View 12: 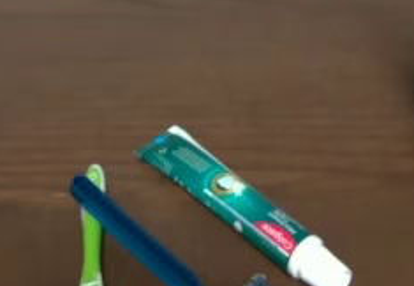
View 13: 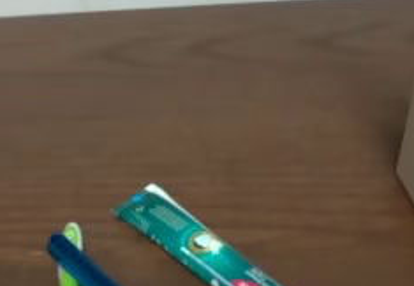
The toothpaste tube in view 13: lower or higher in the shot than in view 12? lower
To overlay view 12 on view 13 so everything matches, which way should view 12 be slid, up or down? down
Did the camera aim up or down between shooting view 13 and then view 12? down
